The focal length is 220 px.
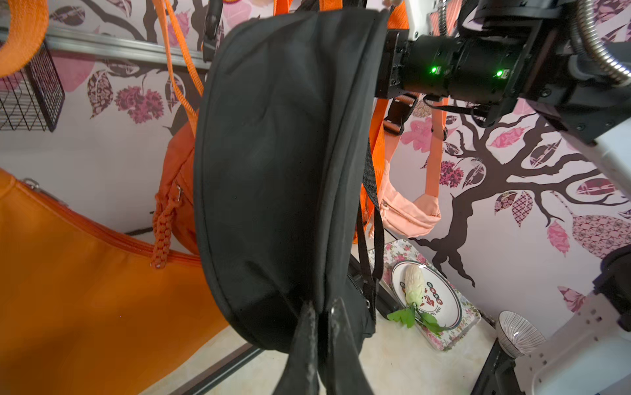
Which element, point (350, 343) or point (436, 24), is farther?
point (436, 24)

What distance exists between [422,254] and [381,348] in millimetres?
443

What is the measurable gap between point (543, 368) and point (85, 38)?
86.7 cm

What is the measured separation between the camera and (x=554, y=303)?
23.15 inches

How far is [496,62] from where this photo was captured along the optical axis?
191mm

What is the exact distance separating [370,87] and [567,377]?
0.454 m

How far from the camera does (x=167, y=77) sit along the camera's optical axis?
1.636ft

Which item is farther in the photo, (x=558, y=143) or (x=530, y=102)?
(x=558, y=143)

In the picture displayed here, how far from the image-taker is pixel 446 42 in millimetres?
217

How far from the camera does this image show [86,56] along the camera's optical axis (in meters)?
0.410

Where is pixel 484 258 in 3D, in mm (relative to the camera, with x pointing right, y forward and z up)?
(522, 692, -204)

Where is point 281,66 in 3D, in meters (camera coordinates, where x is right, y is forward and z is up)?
(-0.015, 0.091, 0.047)

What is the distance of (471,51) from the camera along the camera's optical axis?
202mm

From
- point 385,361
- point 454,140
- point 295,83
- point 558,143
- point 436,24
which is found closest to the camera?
point 295,83

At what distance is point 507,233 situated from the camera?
637 millimetres

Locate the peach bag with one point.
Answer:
[409,212]

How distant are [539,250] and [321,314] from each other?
79.3cm

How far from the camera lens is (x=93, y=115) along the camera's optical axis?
1.503 ft
